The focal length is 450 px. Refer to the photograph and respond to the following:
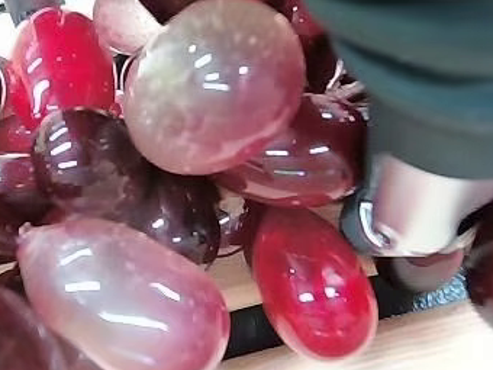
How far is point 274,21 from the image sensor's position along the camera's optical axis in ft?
0.227

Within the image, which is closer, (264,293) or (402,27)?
(402,27)

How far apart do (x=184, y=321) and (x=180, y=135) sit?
0.028 m

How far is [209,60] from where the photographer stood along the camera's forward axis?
0.217 feet

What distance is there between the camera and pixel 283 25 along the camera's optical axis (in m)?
0.070

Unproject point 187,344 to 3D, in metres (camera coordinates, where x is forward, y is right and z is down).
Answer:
(0.066, -0.009, 0.024)

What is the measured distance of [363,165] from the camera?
78 mm

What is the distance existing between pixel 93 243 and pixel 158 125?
0.068ft

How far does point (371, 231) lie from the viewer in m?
0.079

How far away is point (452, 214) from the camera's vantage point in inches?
2.75

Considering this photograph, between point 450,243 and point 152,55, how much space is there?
0.184ft

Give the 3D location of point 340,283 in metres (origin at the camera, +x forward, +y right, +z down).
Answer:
(0.084, 0.017, 0.018)

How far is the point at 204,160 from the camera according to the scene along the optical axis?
0.070 m

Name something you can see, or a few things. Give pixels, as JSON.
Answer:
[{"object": "grapes", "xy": [80, 225]}]

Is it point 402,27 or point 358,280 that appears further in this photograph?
point 358,280

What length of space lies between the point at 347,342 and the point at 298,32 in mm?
59
